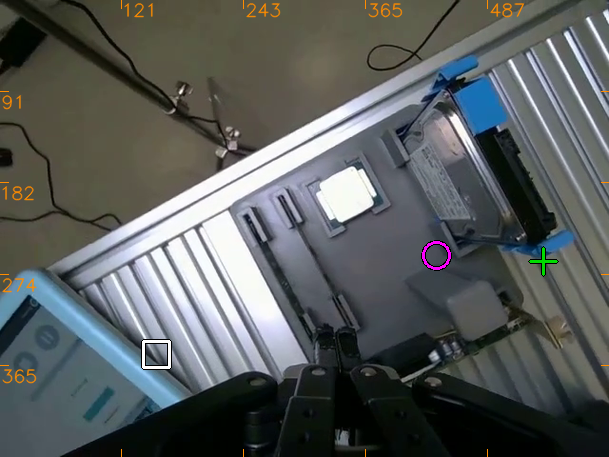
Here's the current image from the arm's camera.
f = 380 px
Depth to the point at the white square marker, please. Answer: 37.7 centimetres
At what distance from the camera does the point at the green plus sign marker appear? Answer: 35.3 centimetres
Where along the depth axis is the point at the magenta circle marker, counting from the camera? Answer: 35.0 centimetres
